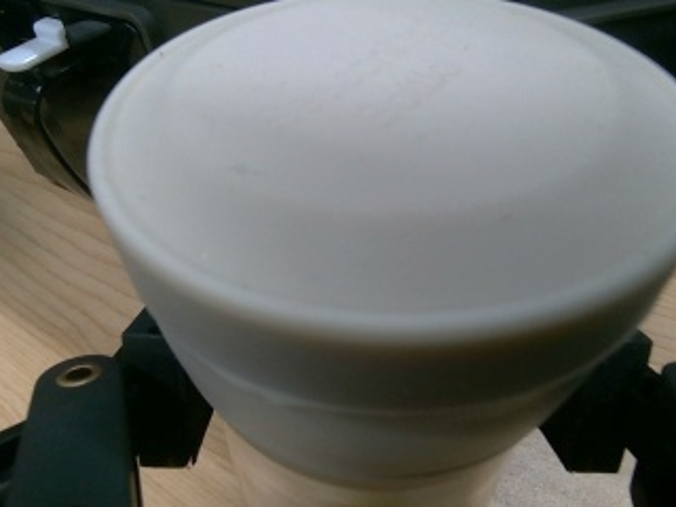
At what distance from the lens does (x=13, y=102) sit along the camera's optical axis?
12.7 cm

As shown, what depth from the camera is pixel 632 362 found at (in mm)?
71

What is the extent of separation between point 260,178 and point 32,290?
194 mm

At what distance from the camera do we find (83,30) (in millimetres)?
126

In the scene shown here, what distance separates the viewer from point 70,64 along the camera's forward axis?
0.13 m

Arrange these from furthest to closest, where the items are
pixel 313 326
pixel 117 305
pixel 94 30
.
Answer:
1. pixel 117 305
2. pixel 94 30
3. pixel 313 326

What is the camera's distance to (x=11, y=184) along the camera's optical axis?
0.25 metres

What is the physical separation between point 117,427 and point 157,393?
0.02 meters

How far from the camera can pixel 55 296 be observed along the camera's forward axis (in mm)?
193

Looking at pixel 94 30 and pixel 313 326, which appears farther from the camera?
pixel 94 30

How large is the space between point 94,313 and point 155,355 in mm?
137

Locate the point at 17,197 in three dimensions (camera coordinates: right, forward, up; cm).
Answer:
(-17.4, 24.2, 3.0)

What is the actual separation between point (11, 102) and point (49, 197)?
0.13 m

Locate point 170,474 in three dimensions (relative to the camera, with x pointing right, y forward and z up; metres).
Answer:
(-0.054, 0.145, -0.071)

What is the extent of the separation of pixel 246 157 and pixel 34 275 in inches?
7.74

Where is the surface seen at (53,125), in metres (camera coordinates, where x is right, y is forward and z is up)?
(-0.083, 0.131, 0.038)

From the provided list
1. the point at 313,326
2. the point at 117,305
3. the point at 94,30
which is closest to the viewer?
the point at 313,326

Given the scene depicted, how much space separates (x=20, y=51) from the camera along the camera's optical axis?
4.85 inches

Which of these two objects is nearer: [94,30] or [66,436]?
[66,436]

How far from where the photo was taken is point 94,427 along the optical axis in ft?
0.18

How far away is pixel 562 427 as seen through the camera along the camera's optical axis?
7.5cm

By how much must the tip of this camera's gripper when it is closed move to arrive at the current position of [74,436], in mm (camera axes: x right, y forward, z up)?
(-37, -58, -16)

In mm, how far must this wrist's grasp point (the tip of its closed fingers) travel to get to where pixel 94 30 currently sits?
102

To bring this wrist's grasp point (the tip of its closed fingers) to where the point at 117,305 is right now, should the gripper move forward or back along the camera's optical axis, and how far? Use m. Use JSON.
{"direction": "forward", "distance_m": 0.076}
